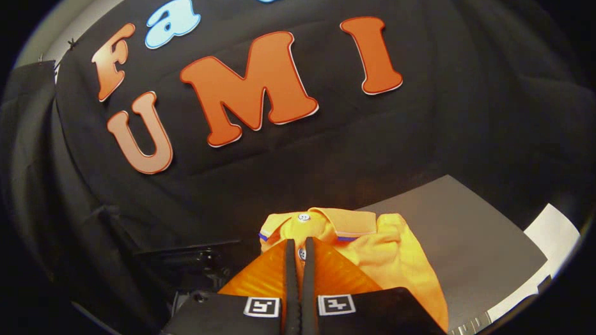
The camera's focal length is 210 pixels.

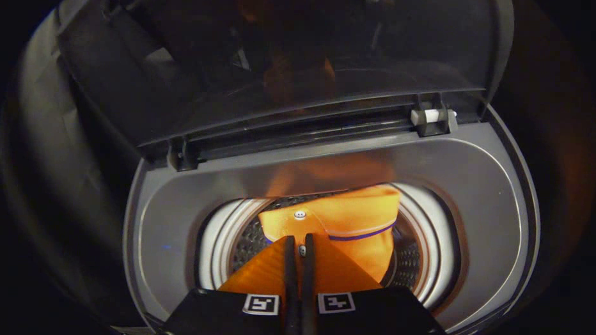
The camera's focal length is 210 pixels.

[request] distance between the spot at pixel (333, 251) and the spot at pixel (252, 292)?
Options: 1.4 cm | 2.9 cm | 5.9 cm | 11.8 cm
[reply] 5.9 cm
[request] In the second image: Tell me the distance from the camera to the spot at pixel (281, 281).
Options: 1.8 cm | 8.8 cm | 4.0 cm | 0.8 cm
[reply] 8.8 cm
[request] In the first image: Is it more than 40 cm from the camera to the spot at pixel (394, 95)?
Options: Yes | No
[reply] Yes
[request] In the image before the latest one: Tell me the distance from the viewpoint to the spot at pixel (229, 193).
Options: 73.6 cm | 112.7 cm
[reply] 73.6 cm
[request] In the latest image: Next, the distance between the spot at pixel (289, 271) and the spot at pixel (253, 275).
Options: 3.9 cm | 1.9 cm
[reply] 1.9 cm
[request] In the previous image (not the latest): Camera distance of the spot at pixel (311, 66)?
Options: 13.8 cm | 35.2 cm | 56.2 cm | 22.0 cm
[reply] 56.2 cm
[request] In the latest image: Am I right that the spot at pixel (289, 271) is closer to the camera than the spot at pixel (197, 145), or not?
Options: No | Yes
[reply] Yes
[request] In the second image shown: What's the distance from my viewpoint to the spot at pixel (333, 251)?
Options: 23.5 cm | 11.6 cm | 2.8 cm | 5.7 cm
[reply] 11.6 cm
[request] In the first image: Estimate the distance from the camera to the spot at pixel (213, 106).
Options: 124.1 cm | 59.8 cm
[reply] 59.8 cm
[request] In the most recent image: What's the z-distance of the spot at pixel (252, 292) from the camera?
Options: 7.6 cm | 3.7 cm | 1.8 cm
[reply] 7.6 cm
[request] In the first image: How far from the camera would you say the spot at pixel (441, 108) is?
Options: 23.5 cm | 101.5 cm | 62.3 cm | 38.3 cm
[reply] 62.3 cm
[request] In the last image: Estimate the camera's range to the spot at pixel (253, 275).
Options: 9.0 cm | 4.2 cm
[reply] 9.0 cm
